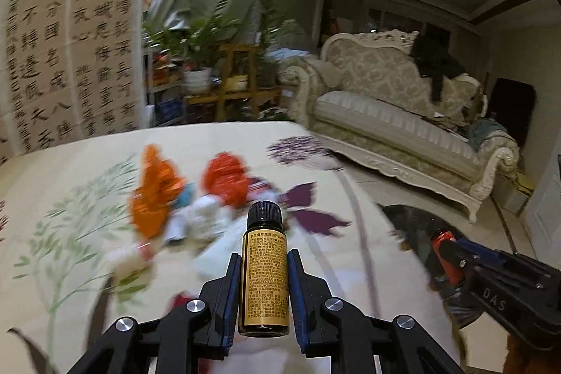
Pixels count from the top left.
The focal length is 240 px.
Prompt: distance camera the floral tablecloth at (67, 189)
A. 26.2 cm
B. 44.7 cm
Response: A. 26.2 cm

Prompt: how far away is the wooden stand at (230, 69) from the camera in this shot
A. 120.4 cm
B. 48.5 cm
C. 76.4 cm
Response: A. 120.4 cm

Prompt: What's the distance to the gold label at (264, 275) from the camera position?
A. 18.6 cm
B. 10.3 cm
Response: B. 10.3 cm

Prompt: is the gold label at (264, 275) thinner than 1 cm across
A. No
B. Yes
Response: A. No

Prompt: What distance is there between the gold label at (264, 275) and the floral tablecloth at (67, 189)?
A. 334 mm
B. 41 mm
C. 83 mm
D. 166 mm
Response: A. 334 mm

